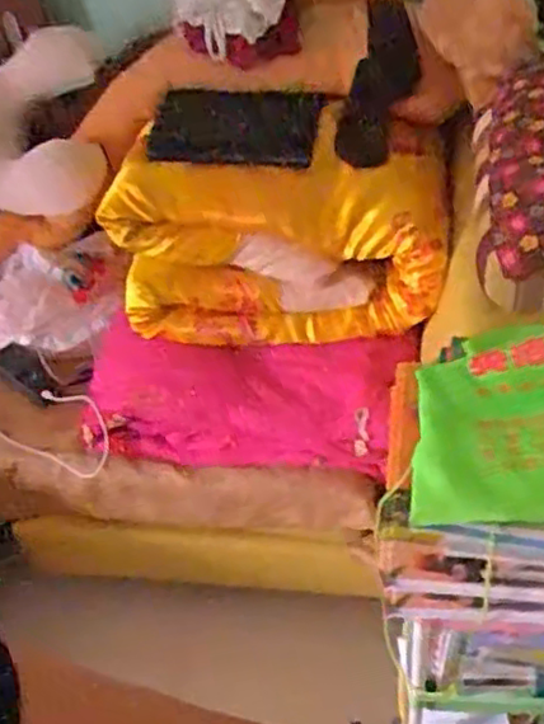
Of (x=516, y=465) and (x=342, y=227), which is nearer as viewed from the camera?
(x=516, y=465)

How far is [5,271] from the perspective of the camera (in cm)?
161.5

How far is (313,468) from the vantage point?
4.324ft

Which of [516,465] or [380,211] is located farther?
[380,211]

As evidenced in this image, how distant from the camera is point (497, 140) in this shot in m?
1.035

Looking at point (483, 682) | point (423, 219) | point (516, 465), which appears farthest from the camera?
point (423, 219)

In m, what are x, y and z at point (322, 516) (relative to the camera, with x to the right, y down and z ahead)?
(0.085, 0.262, 1.343)

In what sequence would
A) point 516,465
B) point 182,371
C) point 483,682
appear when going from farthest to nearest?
point 182,371 → point 483,682 → point 516,465

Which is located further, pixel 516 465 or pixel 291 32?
pixel 291 32

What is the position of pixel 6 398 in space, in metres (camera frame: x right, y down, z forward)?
(-0.466, 0.067, 1.448)

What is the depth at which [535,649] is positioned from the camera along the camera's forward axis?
91.0cm

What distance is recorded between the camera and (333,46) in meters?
1.293

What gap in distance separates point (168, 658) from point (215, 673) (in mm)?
101

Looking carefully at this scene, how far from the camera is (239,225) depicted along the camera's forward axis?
4.152 ft

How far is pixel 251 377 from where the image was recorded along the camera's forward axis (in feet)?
4.446

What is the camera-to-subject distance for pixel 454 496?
2.487 ft

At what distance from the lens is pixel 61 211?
5.104ft

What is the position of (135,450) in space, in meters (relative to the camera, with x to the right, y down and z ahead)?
(-0.228, 0.149, 1.353)

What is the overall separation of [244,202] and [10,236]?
58.3cm

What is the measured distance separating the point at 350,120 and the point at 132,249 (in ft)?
1.479

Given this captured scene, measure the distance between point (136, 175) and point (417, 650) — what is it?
2.557ft

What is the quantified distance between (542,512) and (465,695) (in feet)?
1.039

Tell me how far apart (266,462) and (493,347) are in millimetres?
572
